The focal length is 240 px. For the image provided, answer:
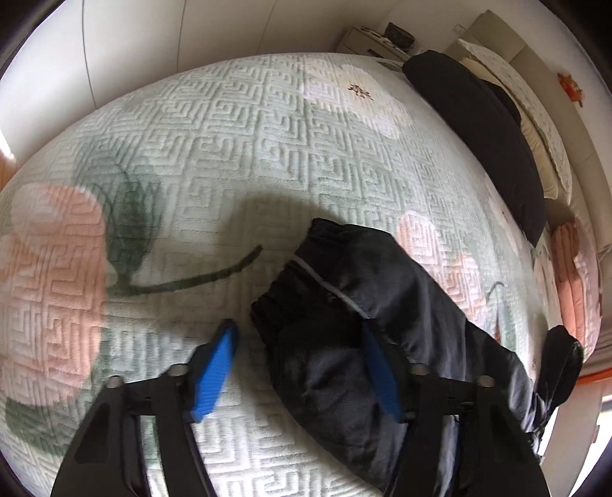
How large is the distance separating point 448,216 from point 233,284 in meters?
0.246

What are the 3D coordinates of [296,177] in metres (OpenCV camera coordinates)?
(-0.004, -0.061, 0.166)

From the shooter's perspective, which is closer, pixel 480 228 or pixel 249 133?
pixel 249 133

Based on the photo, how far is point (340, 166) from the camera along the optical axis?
0.615 feet

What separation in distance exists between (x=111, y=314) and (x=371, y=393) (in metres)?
0.141

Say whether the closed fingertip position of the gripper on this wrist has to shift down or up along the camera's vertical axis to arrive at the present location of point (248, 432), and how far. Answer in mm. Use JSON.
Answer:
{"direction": "down", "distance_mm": 62}

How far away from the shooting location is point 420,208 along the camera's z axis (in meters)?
0.215

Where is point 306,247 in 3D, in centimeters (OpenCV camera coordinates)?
(0.2, -0.7, 11.7)

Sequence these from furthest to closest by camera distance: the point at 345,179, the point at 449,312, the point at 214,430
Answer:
the point at 345,179, the point at 449,312, the point at 214,430

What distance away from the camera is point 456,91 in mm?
336

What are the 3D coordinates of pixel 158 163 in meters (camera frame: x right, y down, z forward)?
(-0.100, -0.068, 0.131)

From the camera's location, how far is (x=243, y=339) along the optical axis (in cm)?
11.9

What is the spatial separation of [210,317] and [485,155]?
1.979ft

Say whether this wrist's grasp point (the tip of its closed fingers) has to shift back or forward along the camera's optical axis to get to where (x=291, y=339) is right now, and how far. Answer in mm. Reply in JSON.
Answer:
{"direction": "back", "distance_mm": 33}

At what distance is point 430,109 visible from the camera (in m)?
0.364

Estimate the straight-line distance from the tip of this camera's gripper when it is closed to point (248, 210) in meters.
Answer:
0.076

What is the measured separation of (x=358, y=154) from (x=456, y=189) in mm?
179

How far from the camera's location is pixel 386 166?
0.214 metres

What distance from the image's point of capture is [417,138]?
0.272 meters

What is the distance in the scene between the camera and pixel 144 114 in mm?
138

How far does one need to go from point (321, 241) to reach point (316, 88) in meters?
0.221

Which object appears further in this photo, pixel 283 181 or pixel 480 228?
pixel 480 228

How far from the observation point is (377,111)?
0.254 m

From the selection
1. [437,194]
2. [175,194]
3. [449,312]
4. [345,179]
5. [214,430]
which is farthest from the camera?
[437,194]

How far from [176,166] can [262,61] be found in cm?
20.4

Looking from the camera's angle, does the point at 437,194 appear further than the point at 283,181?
Yes

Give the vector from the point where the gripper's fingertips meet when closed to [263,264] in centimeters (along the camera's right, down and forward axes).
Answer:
(-2.2, -3.3, 0.6)
